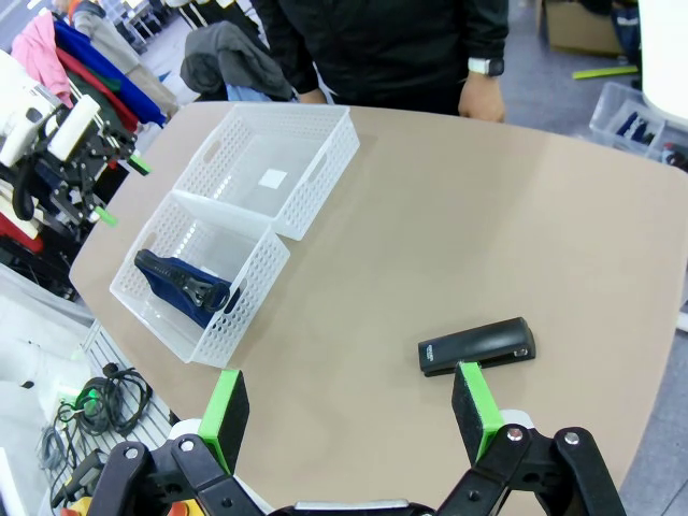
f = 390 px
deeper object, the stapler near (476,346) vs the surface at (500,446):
the stapler near (476,346)
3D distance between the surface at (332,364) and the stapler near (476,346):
0.178 m
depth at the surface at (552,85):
1.649 m
